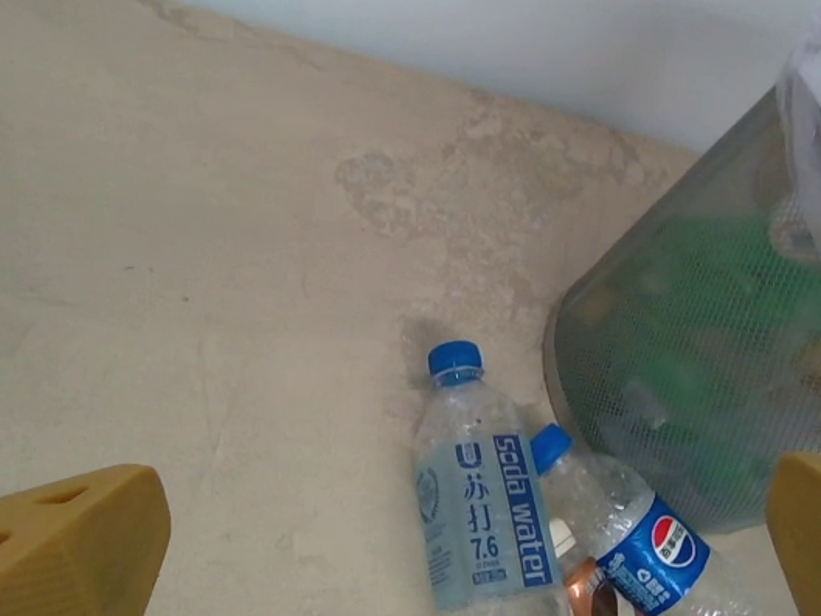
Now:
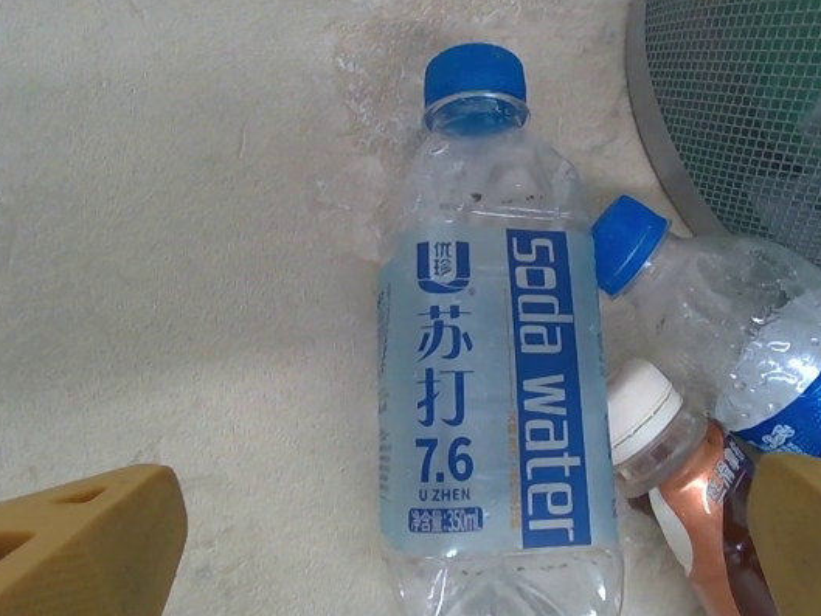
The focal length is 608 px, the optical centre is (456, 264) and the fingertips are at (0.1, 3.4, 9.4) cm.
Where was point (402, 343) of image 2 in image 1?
[452, 495]
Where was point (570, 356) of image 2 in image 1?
[529, 494]
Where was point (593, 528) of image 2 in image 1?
[552, 575]
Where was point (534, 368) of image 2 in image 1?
[516, 501]
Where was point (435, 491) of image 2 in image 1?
[484, 562]
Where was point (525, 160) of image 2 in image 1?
[495, 401]
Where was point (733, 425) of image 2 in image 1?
[597, 554]
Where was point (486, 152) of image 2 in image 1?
[478, 398]
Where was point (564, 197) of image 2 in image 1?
[513, 417]
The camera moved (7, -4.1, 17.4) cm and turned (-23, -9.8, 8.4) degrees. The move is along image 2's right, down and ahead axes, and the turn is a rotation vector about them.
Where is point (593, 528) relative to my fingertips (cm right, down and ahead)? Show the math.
In image 1: (552, 575)
Lens distortion: small
Corrected for the turn = (552, 575) rotated by (23, 9.8, -8.4) degrees = (672, 292)
Parallax in y = 292 - 528 = -236 px
Pixels from centre = 292 - 264 = 28 px
Depth = (focal length · move down - pixels from centre · move ahead) / parallax = (608 · (-4.1) - 28 · 17.4) / (-236) = (-2492.8 - 487.2) / (-236) = -2980 / (-236) = 12.6 cm
Right of the camera = (x - centre x) · depth / focal length = (593 - 456) · 12.6 / 608 = 2.8 cm
Down from the camera = (y - centre y) · depth / focal length = (528 - 264) · 12.6 / 608 = 5.5 cm
From the fingertips = (right, down, depth) - fingertips = (2.8, 5.5, 12.6) - (0.1, 3.4, 9.4) = (2.7, 2.1, 3.2) cm
Is that point where the fingertips would close? no
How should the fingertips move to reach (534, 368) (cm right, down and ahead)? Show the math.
In image 1: (516, 501)
Lens distortion: small
Corrected for the turn = (516, 501) rotated by (23, 9.8, -8.4) degrees = (633, 231)
Parallax in y = 231 - 368 = -137 px
Pixels from centre = 231 - 264 = -33 px
Depth = (focal length · move down - pixels from centre · move ahead) / parallax = (608 · (-4.1) - (-33) · 17.4) / (-137) = (-2492.8 - (-574.2)) / (-137) = -1918.6 / (-137) = 14.0 cm
Right of the camera = (x - centre x) · depth / focal length = (534 - 456) · 14.0 / 608 = 1.8 cm
Down from the camera = (y - centre y) · depth / focal length = (368 - 264) · 14.0 / 608 = 2.4 cm
From the fingertips = (right, down, depth) - fingertips = (1.8, 2.4, 14.0) - (0.1, 3.4, 9.4) = (1.7, -1.0, 4.6) cm
Is that point where the fingertips would close? no
